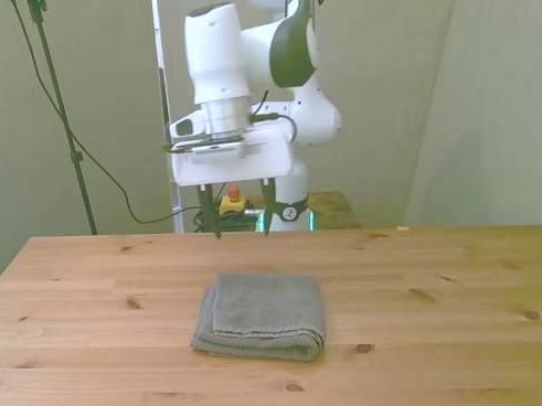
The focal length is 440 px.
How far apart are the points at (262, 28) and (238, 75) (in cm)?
9.5
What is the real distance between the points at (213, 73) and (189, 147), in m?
0.122
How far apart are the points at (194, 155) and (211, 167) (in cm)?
3.4
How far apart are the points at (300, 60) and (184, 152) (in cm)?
22.4
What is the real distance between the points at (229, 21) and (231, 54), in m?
0.043
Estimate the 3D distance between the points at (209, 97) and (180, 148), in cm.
10.2
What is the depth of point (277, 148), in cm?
65.9
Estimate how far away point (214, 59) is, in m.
0.617
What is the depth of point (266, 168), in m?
0.676
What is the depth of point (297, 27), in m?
0.641
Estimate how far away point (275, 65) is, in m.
0.657
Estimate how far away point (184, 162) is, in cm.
71.8
